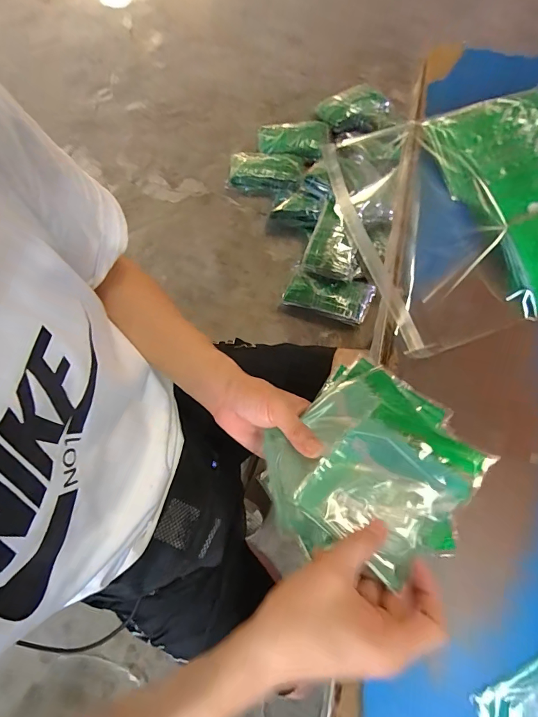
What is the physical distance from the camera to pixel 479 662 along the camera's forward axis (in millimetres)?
327

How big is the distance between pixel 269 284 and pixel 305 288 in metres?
0.132

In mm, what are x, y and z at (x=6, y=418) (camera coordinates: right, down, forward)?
(-170, 39, 242)

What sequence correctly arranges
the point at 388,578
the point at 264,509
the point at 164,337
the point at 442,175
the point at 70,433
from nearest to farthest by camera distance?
the point at 388,578 < the point at 70,433 < the point at 164,337 < the point at 442,175 < the point at 264,509

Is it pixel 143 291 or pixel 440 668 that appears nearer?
pixel 440 668

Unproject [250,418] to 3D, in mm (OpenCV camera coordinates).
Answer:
(-18, 60, 371)

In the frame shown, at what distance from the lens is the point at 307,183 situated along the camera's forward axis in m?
1.303

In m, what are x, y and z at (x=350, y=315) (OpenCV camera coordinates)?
(0.254, -0.134, 1.175)

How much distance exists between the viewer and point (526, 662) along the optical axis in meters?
0.325

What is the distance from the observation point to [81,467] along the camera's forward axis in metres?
0.329

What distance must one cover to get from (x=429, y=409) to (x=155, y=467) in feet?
0.994

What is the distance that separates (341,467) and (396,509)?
0.179ft

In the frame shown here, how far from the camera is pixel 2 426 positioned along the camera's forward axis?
24.0 cm

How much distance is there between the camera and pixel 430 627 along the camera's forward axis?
9.73 inches

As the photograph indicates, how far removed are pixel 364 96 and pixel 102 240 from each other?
4.734 ft

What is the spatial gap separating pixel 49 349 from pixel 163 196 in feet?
4.480

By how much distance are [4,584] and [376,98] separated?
5.632 feet

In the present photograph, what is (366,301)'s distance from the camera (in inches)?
47.13

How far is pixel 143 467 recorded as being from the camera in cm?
41.7

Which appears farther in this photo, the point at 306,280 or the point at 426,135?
the point at 306,280

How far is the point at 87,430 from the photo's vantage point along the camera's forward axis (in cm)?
33.7

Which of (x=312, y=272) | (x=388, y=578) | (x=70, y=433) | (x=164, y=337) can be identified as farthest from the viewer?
(x=312, y=272)
